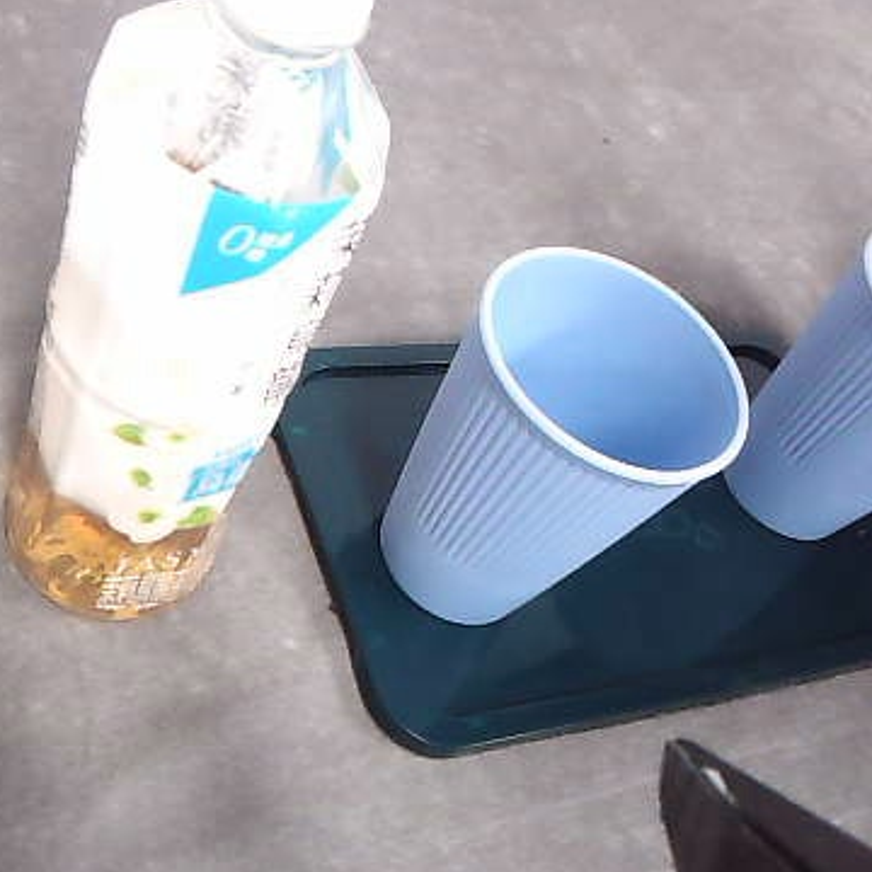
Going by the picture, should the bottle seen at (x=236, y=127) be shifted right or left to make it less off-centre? Right
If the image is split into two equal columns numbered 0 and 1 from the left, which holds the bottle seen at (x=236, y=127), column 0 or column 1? Column 0
